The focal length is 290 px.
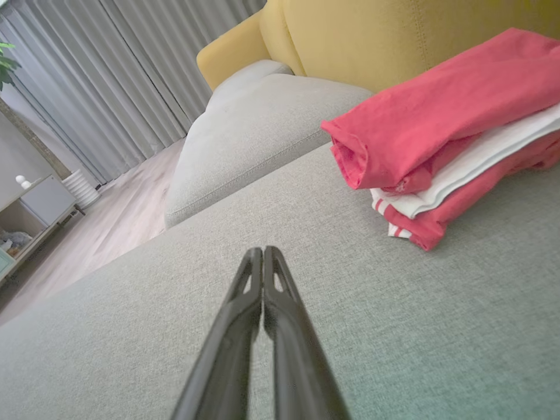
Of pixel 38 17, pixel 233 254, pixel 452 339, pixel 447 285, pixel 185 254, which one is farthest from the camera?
pixel 38 17

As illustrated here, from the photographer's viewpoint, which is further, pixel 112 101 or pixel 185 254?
pixel 112 101

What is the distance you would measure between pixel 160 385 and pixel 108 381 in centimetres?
6.1

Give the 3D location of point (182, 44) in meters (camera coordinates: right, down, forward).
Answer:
(-1.057, -1.792, 3.166)

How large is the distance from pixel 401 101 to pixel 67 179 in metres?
3.49

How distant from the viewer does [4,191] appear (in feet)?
7.80

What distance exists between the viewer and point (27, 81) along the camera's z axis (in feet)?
10.12

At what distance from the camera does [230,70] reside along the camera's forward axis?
8.563 ft

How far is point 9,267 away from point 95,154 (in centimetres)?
209.8

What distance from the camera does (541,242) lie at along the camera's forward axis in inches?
6.34

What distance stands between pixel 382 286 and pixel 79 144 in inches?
167.41

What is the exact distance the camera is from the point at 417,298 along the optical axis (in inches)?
6.44

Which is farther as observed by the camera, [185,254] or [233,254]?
[185,254]

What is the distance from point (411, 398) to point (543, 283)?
8.8 centimetres

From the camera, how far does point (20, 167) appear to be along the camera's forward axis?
8.734 feet

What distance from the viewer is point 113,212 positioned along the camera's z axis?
7.477 feet

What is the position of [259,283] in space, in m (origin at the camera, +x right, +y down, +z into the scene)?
(-0.006, 0.022, 0.084)

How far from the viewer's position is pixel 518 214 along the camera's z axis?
0.591ft

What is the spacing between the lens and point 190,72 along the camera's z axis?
10.820 feet

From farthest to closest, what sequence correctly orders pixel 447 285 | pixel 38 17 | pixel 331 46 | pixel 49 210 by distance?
1. pixel 38 17
2. pixel 49 210
3. pixel 331 46
4. pixel 447 285

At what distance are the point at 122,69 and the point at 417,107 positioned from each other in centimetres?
380.4

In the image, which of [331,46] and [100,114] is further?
[100,114]

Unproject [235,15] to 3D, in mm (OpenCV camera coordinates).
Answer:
(-475, -2046, 3129)
